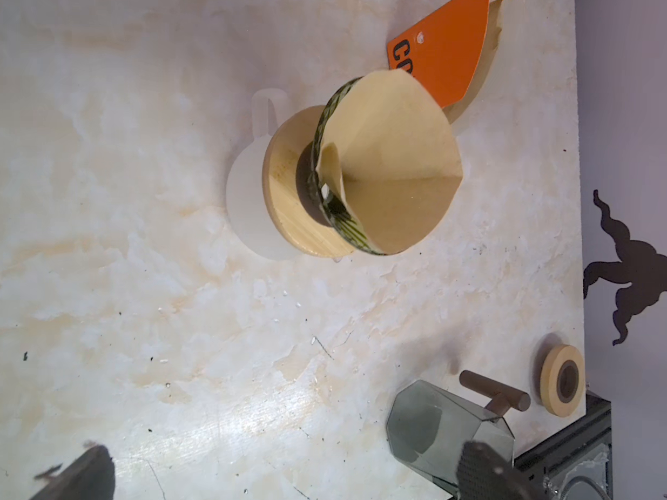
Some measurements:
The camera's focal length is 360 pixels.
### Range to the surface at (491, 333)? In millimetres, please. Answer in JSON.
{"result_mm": 527}

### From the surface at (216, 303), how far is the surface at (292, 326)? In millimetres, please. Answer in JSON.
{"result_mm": 80}

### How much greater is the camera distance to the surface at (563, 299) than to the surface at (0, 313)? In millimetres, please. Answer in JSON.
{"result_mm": 410}

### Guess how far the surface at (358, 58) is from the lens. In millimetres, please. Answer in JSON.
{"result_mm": 397}

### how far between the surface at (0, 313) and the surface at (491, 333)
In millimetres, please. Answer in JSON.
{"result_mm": 542}

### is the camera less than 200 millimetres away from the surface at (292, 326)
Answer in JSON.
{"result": false}

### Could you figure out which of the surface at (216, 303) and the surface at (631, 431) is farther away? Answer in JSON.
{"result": "surface at (631, 431)"}

